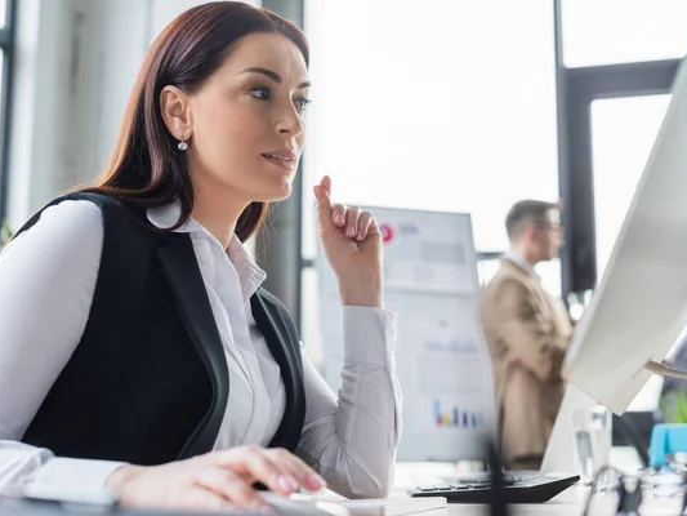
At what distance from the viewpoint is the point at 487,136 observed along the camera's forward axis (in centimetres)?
443

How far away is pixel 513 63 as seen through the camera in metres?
4.57

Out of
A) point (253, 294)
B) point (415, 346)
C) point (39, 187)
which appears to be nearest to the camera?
point (253, 294)

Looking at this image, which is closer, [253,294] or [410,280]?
[253,294]

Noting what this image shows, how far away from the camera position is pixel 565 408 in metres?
1.78

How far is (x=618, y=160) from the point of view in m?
4.59

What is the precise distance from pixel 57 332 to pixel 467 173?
3484 millimetres

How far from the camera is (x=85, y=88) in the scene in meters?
4.23

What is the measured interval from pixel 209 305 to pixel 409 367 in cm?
197

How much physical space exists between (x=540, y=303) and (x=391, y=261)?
2.92ft

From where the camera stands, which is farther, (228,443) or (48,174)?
(48,174)

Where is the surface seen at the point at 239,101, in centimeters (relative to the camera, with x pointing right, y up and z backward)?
(-17, 25, -144)

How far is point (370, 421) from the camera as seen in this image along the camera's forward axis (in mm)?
1507

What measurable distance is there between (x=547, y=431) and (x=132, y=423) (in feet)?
8.77

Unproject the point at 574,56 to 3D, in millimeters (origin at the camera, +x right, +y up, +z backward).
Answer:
(1208, 1057, -4706)

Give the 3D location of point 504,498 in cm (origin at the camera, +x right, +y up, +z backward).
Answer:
(7, -10, -38)

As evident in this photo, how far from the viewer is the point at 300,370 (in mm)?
1491

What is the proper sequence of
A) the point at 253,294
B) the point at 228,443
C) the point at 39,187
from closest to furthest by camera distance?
the point at 228,443 → the point at 253,294 → the point at 39,187

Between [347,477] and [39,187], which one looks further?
[39,187]

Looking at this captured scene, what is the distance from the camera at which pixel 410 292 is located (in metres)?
3.20

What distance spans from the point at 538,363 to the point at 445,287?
617mm

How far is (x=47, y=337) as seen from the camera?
107 centimetres

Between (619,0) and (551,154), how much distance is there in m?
0.83
